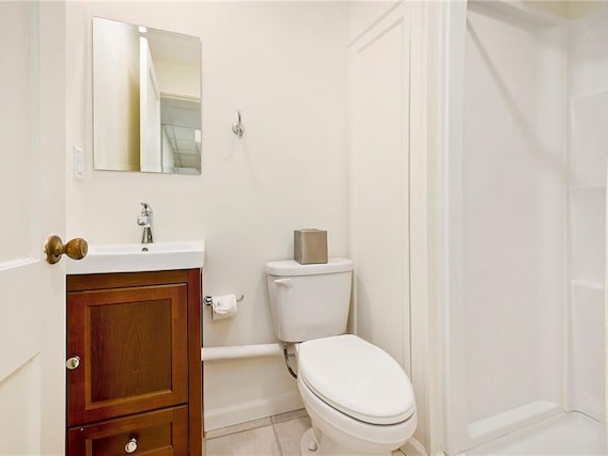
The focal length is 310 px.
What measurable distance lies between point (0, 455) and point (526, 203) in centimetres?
184

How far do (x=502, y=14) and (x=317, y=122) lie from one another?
36.0 inches

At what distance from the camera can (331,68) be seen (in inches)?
63.8

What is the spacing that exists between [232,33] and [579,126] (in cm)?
171

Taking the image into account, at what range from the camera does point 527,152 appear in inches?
56.5

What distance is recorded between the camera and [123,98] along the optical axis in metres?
1.25

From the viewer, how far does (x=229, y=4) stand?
55.4 inches

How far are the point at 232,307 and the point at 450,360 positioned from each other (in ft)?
2.89

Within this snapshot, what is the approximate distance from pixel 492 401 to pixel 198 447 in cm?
123

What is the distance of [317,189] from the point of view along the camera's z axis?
1.59 meters

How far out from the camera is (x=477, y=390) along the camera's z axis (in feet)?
4.34

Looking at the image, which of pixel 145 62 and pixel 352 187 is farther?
pixel 352 187

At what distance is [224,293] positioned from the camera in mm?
1412

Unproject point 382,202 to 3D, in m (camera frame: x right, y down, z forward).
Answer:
(0.36, -0.12, 1.41)

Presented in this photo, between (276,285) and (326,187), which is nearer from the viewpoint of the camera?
(276,285)

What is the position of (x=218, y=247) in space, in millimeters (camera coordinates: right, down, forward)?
(-397, 89, 1404)

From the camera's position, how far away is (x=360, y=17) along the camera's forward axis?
1.53 meters

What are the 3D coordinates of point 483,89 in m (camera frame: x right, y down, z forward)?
(0.77, -0.59, 1.33)

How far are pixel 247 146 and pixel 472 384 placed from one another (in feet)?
4.76

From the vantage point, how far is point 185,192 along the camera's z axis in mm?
1350
